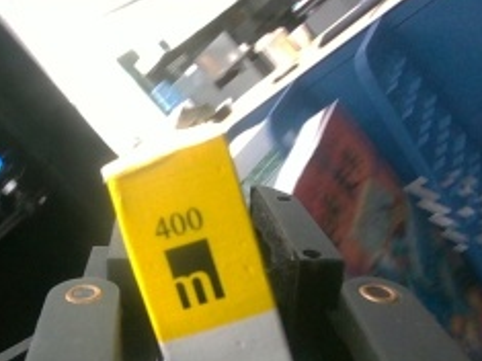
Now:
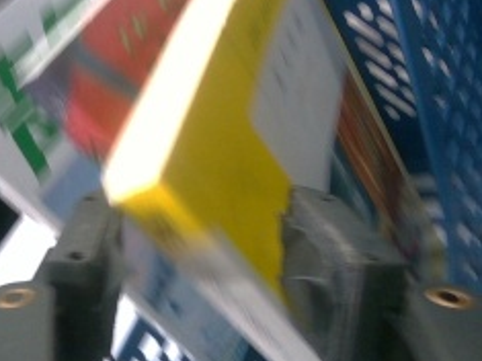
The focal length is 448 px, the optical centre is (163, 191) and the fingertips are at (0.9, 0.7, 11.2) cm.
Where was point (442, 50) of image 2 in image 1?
[478, 206]
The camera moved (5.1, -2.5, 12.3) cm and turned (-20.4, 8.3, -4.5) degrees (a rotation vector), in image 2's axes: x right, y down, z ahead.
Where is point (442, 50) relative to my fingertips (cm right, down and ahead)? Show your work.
Match in image 1: (478, 206)
Lens distortion: small, but the shift is too small to rely on once the turn is undone
Depth ~ 19.0 cm
Right of the camera ~ 12.0 cm
Down from the camera ~ -6.0 cm
From the fingertips = (right, down, depth) - fingertips = (12.0, -6.0, 19.0) - (0.9, 0.7, 11.2) = (11.1, -6.7, 7.8) cm
Between the fingers? no
